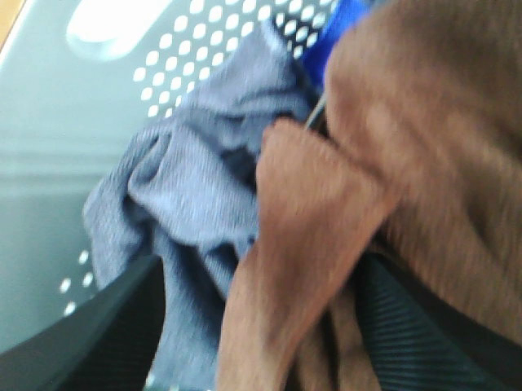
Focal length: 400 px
Sideways direction to move the gripper toward the brown plush towel located at (423, 162)?
A. right
B. left
A. right
The grey-blue garment located at (179, 204) stays put; if you carried the brown plush towel located at (423, 162) there, would you move it right or left across the image?
A. right
B. left
B. left
i'm wondering: would 2.3cm forward leave the fingertips short of the grey-blue garment located at (179, 204)?
A. Yes
B. No
A. Yes
